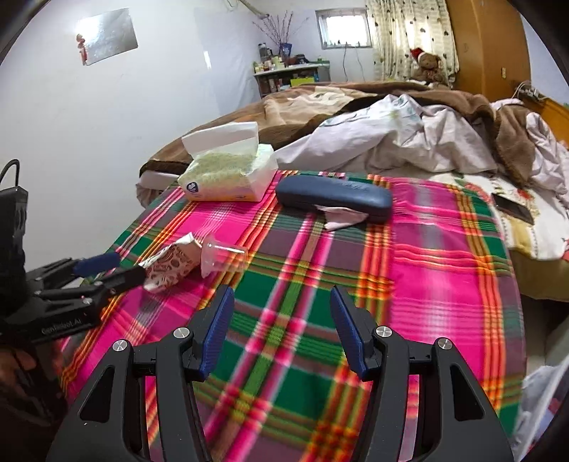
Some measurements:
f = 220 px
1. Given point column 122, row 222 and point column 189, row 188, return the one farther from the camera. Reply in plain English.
Checking point column 122, row 222 against point column 189, row 188, the farther from the camera turns out to be point column 122, row 222.
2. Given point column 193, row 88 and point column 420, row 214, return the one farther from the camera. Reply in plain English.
Checking point column 193, row 88 against point column 420, row 214, the farther from the camera turns out to be point column 193, row 88.
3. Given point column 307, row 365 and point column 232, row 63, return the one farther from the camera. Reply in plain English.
Checking point column 307, row 365 against point column 232, row 63, the farther from the camera turns out to be point column 232, row 63.
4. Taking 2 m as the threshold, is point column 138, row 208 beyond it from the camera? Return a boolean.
False
